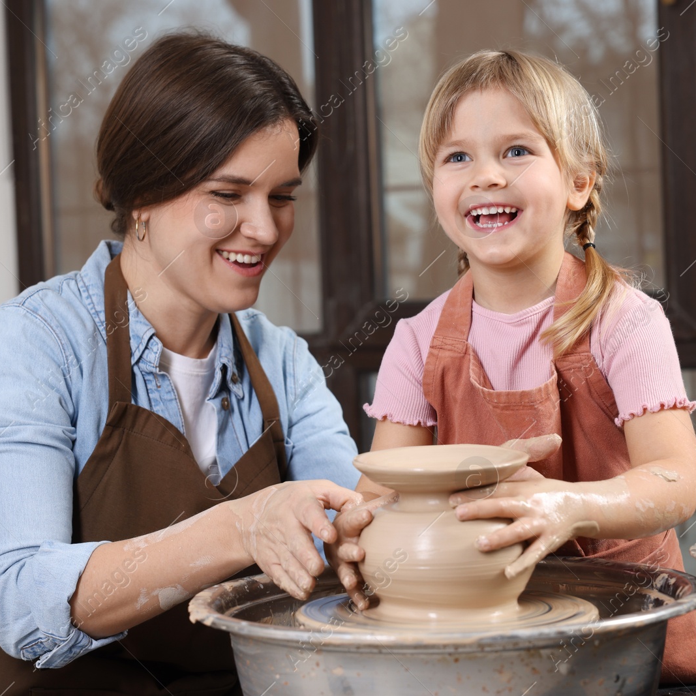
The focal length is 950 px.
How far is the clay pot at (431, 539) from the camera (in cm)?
102.1
